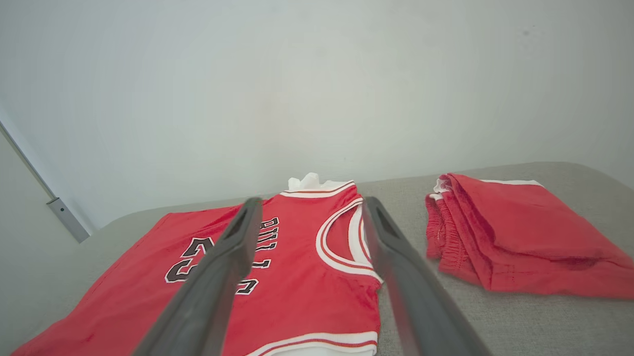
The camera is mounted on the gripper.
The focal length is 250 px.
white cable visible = no
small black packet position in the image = no small black packet in this image
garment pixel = (x=300, y=280)
